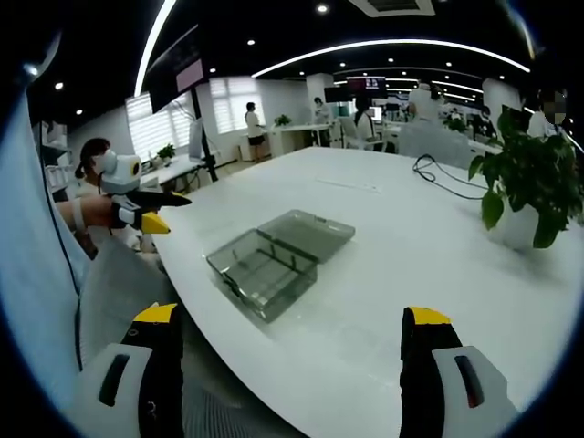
Pixel (367, 114) has a depth from the camera of 183.4 cm.
Measured from the camera, pixel (332, 237) is 35.3 cm away.
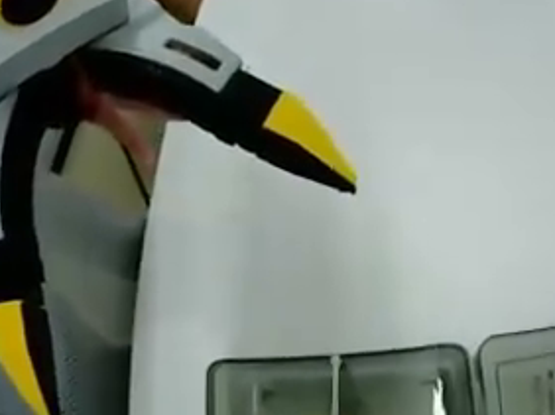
Pixel (367, 345) has a depth from the camera of 20.4 cm.
Measured from the camera, pixel (156, 26) is 16.6 cm away.
